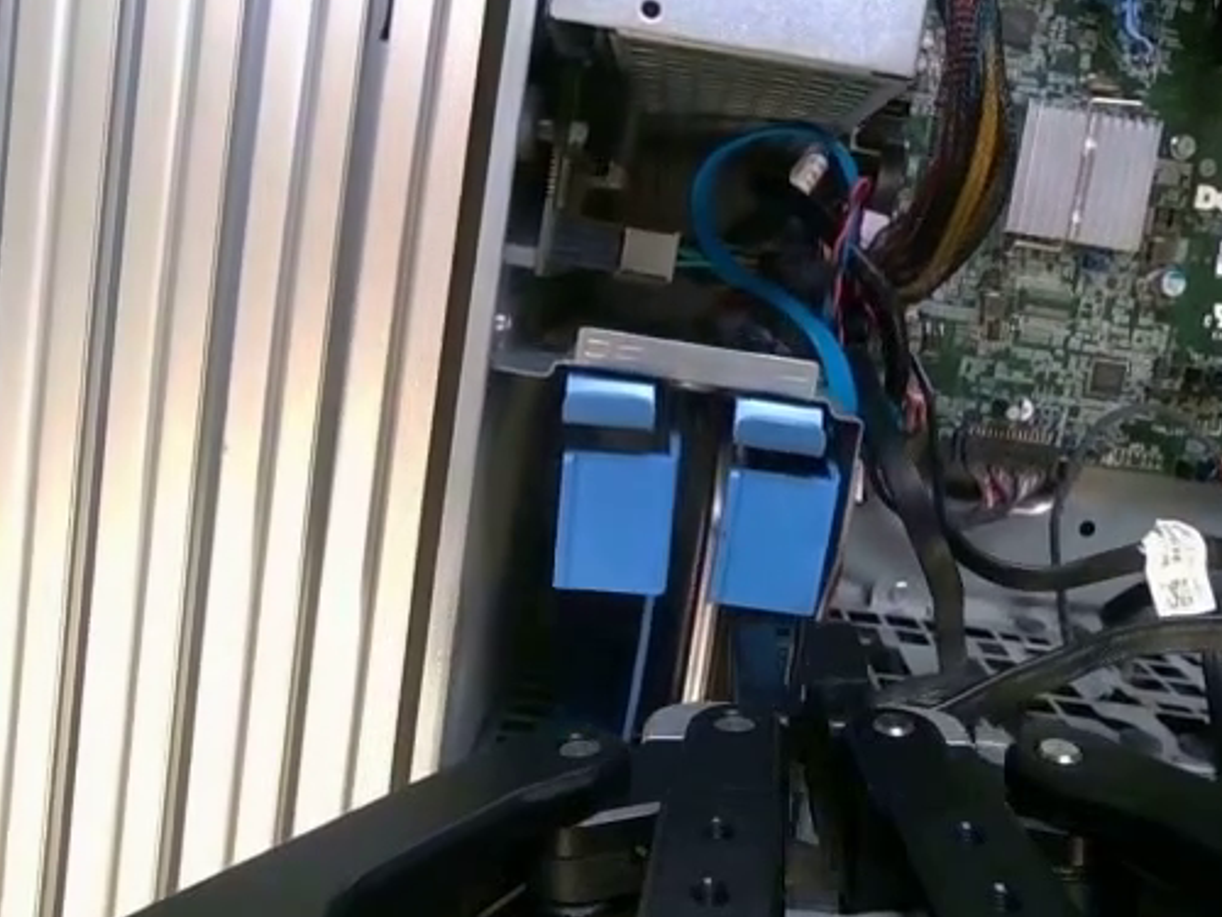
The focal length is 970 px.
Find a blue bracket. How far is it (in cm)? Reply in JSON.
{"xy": [621, 463], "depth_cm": 17.6}
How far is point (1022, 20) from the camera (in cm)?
30.0
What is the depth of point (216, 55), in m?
0.313
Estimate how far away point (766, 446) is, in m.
0.173
